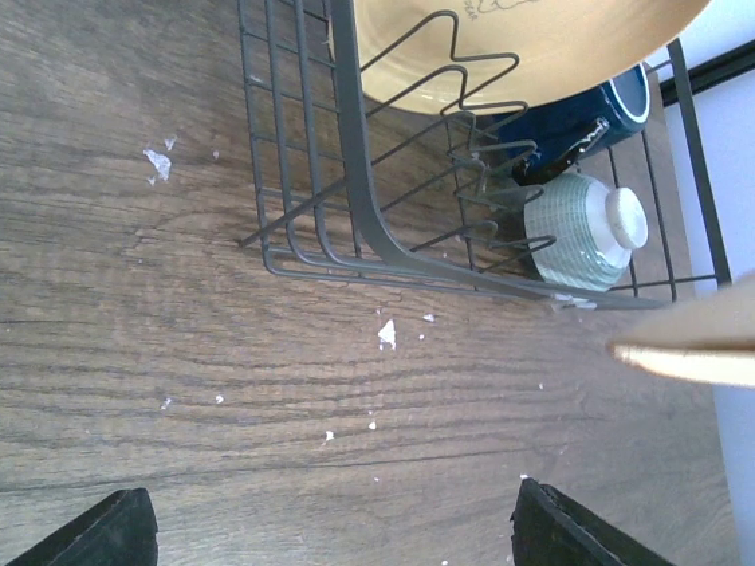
Taking leftward in the camera view as positive, is the sideways position of the mug at pixel 571,128 minus that of the gripper positive or negative? -> negative
If I add a logo on one half, which half makes it overlap the mug at pixel 571,128, right or left? -> right
